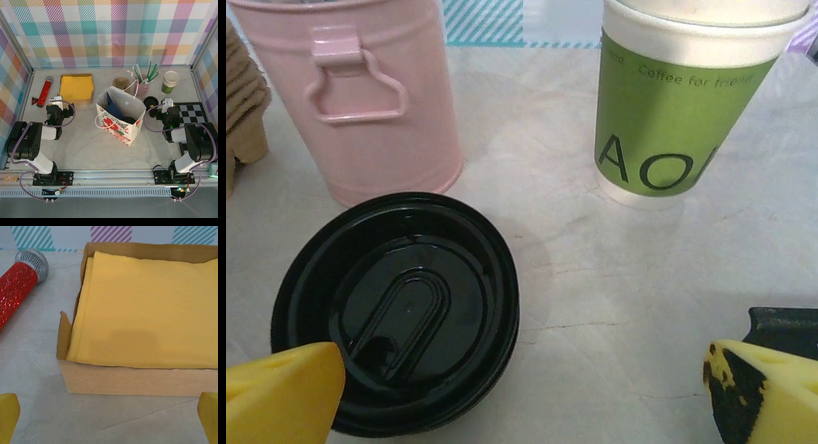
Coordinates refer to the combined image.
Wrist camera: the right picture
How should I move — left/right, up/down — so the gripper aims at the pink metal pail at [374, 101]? left: 0.069 m; up: 0.049 m
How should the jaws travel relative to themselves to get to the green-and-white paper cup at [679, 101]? right: 0.070 m; up: 0.050 m; forward: 0.101 m
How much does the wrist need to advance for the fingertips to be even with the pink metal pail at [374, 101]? about 0.109 m
